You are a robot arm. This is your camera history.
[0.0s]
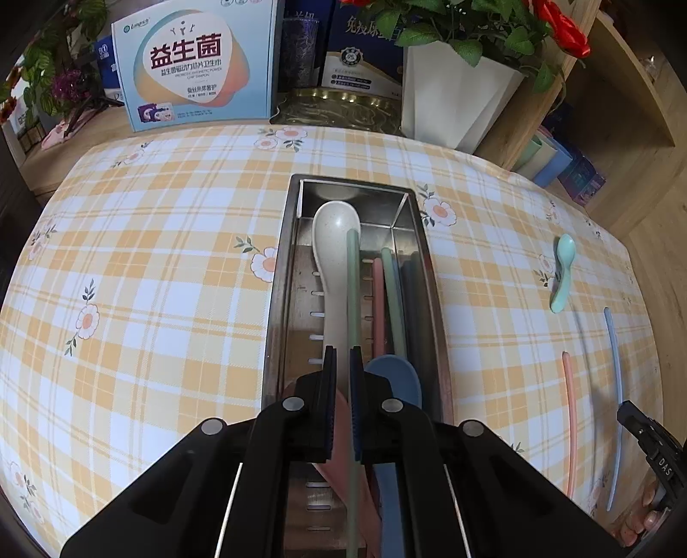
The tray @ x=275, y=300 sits 135mm from the camera.
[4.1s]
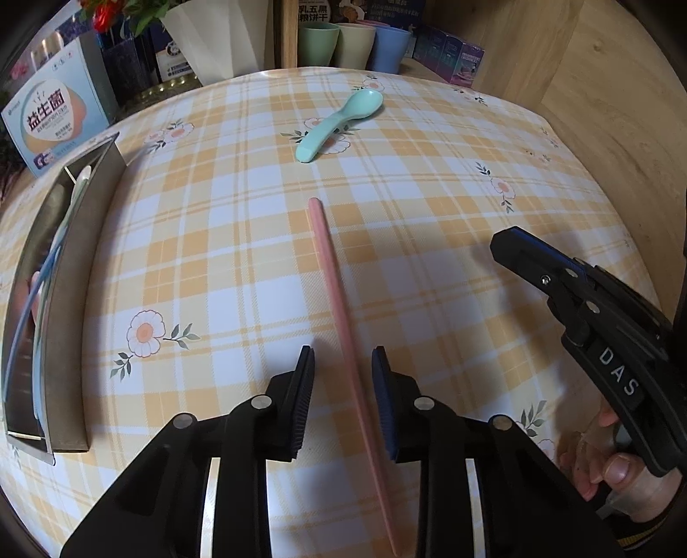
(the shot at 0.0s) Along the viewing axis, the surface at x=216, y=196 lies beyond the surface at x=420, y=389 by 80mm.
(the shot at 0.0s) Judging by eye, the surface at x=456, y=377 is 171mm from the camera.
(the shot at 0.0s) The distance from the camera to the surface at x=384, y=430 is 70mm.
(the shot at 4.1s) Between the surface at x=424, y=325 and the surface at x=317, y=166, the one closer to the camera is the surface at x=424, y=325.
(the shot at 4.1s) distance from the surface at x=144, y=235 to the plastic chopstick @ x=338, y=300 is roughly 155mm
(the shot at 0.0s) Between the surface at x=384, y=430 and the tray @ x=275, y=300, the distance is 88mm.
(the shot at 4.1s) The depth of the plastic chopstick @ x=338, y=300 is 147mm.
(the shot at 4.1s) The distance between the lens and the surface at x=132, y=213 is 164mm.
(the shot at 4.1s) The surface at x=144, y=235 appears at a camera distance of 156mm.
